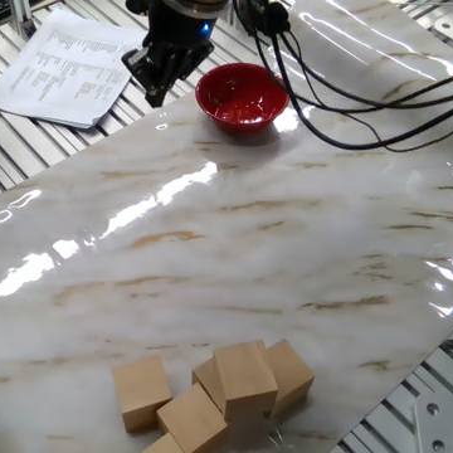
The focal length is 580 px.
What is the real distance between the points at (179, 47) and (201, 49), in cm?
4.4
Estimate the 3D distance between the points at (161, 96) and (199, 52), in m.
0.074
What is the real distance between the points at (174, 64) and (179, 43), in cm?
7.2
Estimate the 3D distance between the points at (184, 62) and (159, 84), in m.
0.042
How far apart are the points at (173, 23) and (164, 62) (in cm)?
6.7
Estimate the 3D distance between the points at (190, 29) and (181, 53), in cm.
6.5
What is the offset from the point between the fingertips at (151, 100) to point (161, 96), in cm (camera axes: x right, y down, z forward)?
1.4, -0.1, -1.6
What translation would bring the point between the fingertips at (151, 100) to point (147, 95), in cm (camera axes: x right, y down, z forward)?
-0.3, -0.2, -2.2
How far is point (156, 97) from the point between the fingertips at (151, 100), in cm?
2.2
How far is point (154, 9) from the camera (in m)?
0.628
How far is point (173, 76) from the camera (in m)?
0.722
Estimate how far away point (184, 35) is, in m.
0.630
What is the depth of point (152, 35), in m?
0.645
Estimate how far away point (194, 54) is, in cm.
72.2
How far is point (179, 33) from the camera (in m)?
0.628
